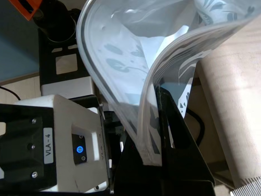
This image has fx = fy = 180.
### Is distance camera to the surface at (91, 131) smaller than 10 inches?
Nope

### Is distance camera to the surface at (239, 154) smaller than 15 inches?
Yep

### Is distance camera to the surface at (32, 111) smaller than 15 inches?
Yep

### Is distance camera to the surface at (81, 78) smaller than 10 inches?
Nope

